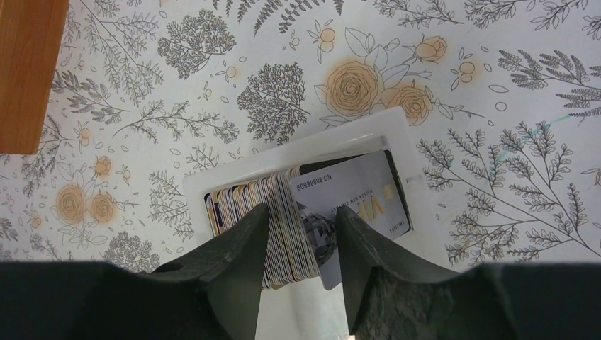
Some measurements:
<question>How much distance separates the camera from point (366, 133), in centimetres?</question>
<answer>around 20.2 centimetres</answer>
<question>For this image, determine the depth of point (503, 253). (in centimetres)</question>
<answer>around 19.1 centimetres</answer>
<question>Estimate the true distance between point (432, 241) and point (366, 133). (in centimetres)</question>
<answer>around 8.4 centimetres</answer>
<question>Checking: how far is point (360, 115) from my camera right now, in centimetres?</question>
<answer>around 21.5 centimetres</answer>
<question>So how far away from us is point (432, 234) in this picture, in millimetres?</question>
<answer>around 201 millimetres</answer>
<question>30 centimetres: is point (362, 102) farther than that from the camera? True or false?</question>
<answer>false</answer>
